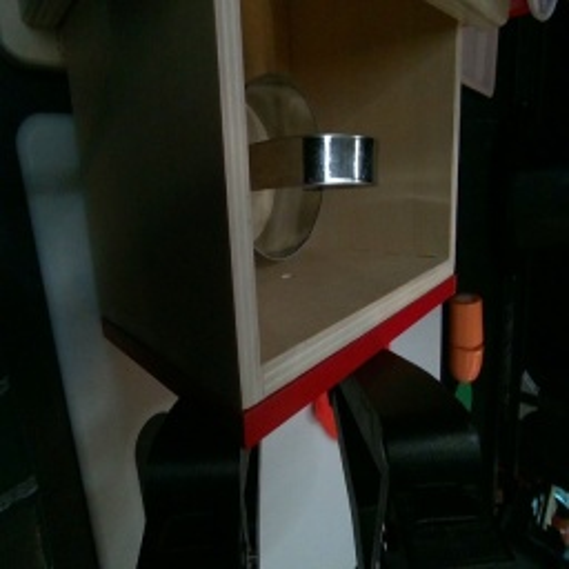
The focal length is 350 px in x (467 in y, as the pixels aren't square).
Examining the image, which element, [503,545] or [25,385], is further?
[25,385]

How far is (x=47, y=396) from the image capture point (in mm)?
136

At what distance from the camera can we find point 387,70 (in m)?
0.143

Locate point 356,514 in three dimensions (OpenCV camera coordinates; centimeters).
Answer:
(2.2, 5.2, 10.4)

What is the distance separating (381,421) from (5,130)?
0.140m

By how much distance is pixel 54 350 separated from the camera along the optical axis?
13.5cm

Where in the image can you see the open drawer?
(336, 290)

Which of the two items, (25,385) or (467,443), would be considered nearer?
(467,443)

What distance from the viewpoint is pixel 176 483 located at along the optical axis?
70 millimetres

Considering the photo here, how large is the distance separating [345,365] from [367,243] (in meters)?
0.072

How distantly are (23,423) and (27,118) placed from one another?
0.279 feet

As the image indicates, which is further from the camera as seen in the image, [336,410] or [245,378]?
[336,410]

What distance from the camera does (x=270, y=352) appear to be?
0.266ft

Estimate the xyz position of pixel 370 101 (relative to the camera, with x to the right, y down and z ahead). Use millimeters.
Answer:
(37, -60, 150)

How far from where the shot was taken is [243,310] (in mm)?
70

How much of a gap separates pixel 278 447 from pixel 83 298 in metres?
0.127

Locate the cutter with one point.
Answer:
(336, 161)

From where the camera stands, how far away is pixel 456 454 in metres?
0.072

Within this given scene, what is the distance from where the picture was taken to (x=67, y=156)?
12.9cm
